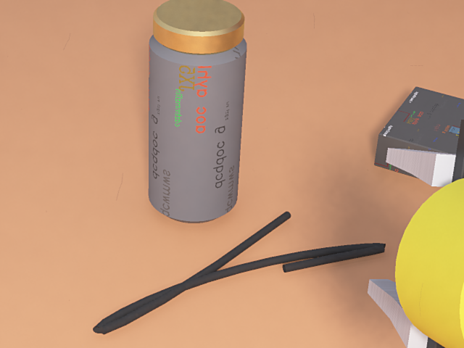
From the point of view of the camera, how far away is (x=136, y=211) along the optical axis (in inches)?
26.10

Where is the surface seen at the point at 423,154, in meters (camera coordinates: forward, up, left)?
(0.373, 0.007, -0.072)

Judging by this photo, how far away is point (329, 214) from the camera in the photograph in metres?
0.671

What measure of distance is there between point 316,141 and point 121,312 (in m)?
0.243

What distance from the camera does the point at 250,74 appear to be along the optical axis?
83.5cm

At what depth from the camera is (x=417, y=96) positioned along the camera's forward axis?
2.488 feet

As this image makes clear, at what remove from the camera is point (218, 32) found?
0.579m

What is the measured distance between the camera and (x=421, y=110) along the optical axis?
74.1cm

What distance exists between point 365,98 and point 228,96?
0.233 meters

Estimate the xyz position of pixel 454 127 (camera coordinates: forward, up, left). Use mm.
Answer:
(721, 33, -161)

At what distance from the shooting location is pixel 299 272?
0.618 m

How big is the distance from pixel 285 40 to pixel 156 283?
359 mm

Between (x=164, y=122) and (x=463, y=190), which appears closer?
(x=463, y=190)

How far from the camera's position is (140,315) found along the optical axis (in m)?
0.572

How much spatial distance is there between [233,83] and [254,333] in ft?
0.495

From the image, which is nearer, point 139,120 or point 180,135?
point 180,135

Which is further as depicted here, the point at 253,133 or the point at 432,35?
the point at 432,35
